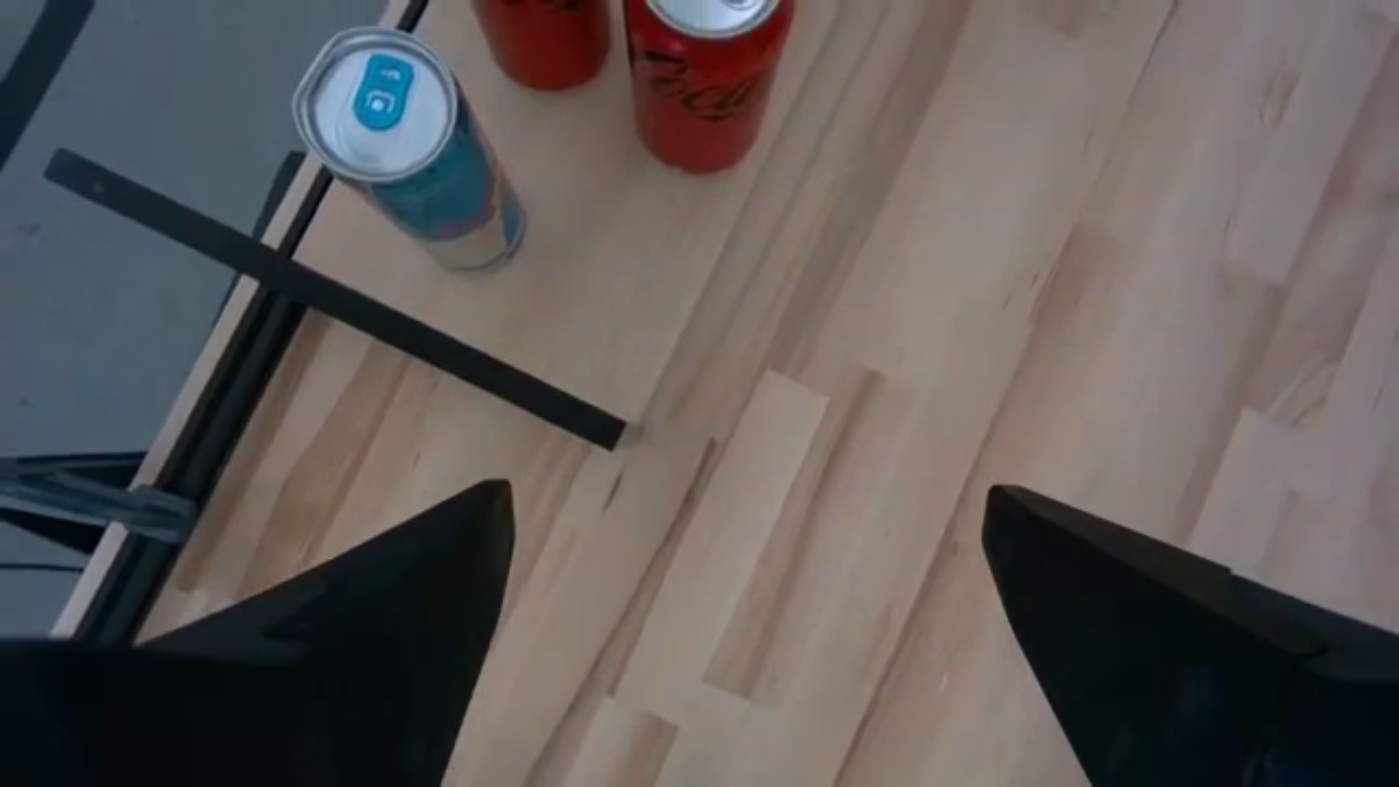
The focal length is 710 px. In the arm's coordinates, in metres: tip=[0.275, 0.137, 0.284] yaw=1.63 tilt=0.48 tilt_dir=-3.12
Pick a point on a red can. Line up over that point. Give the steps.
Red can: pixel (702, 42)
Spot straight below the gripper: (714, 504)
Error right in the picture ~ -0.008 m
Error up in the picture ~ 0.164 m
Picture right, in the arm's axes = (cos(yaw), sin(yaw)) = (cos(1.63), sin(1.63)) = (-0.059, 0.998)
Picture up, in the arm's axes = (-sin(yaw), cos(yaw)) = (-0.998, -0.059)
Move = error right * picture right + error up * picture up = -0.008 * (-0.059, 0.998) + 0.164 * (-0.998, -0.059) = (-0.163, -0.018) m
Target = tip + move = (0.275, 0.137) + (-0.163, -0.018) = (0.112, 0.119) m
Length of the move = sqrt((-0.163)**2 + (-0.018)**2) = 0.164 m
Already lined up (within 0.02 m)? 0.164 >= 0.02, so no
